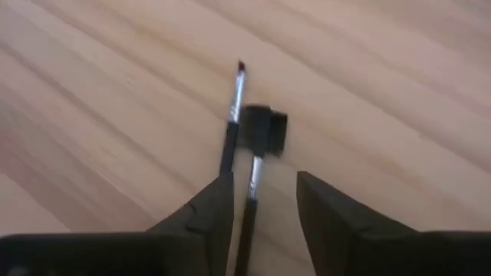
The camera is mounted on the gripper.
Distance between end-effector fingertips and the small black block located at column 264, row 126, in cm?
3.4 cm

